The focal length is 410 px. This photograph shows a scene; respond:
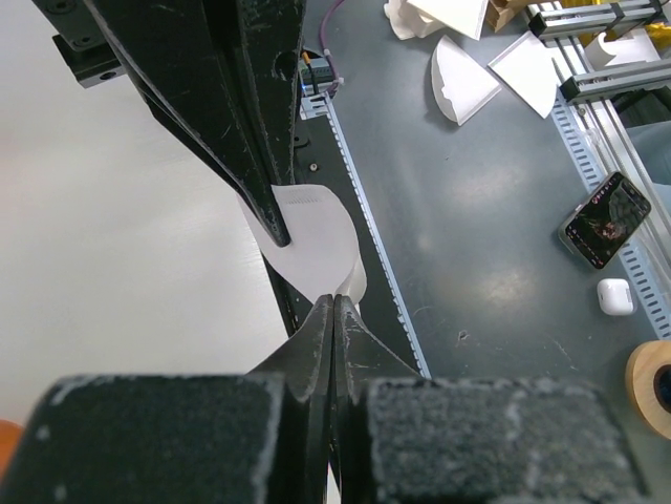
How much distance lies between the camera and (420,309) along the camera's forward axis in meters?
0.49

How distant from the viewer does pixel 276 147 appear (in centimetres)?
14.3

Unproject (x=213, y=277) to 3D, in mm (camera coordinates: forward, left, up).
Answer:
(455, 140, -25)

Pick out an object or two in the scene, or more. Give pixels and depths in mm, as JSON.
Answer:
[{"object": "coffee filter", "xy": [312, 234], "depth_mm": 170}]

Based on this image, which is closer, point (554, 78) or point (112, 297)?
point (112, 297)

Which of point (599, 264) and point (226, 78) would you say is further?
point (599, 264)

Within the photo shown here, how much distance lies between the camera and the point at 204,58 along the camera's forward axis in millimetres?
108

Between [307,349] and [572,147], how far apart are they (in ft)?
2.15

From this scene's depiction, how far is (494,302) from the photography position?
51.5 centimetres

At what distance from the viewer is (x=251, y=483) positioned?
0.03 m

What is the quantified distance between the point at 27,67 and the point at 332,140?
36.6 centimetres

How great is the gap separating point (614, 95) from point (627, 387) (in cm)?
45.8

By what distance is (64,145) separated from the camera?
459 millimetres

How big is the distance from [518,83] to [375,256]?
1.214ft

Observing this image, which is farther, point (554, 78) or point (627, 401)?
point (554, 78)

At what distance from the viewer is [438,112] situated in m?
0.58

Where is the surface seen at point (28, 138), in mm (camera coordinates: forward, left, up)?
(453, 347, 131)

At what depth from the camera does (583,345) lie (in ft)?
1.72
